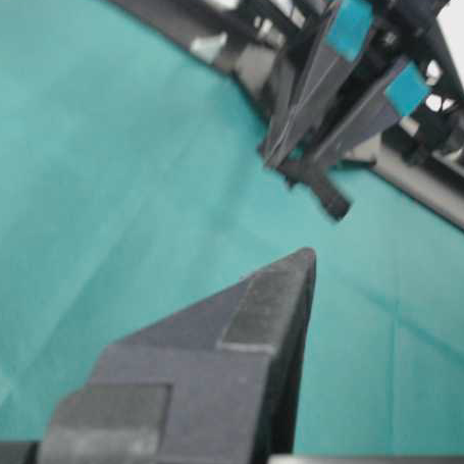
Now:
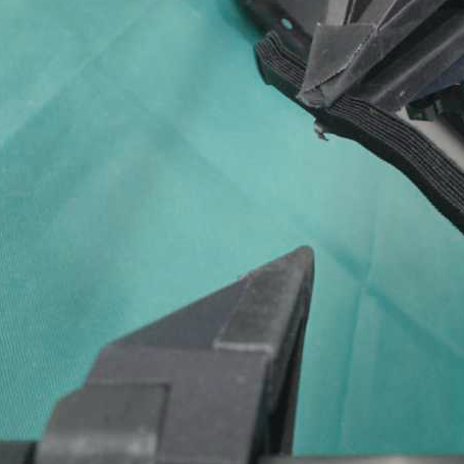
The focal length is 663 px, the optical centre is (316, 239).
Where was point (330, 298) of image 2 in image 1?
[369, 328]
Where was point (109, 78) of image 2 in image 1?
[175, 186]
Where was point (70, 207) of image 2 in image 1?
[165, 279]
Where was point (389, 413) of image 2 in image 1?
[431, 412]
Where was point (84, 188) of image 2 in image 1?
[172, 265]
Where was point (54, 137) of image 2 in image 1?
[145, 232]
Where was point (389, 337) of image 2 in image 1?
[422, 355]
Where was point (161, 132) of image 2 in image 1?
[218, 219]
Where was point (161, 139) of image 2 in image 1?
[219, 224]
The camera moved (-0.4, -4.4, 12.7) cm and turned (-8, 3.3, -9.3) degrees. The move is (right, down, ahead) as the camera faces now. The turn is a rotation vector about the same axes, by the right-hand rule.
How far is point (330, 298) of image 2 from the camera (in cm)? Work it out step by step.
Same point in image 1: (369, 328)
Lens distortion: small
With the camera's turn undone = (369, 328) rotated by (8, -3.3, 9.3) degrees = (323, 239)
Parallax in y = 239 - 298 = -59 px
Pixels from centre = 239 - 239 = 0 px
Depth = (focal length · move down - pixels from centre · move ahead) / parallax = (663 · (-4.4) - 0 · 12.7) / (-59) = (-2917.2 - 0) / (-59) = -2917.2 / (-59) = 49.4 cm
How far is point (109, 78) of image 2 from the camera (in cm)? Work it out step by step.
Same point in image 1: (175, 186)
Lens distortion: small
With the camera's turn undone = (175, 186) rotated by (8, -3.3, 9.3) degrees = (149, 64)
Parallax in x = 149 - 109 = 40 px
Pixels from centre = 149 - 316 = -167 px
Depth = (focal length · move right - pixels from centre · move ahead) / parallax = (663 · (-0.4) - (-167) · 12.7) / 40 = (-265.2 - (-2120.9)) / 40 = 1855.7 / 40 = 46.4 cm
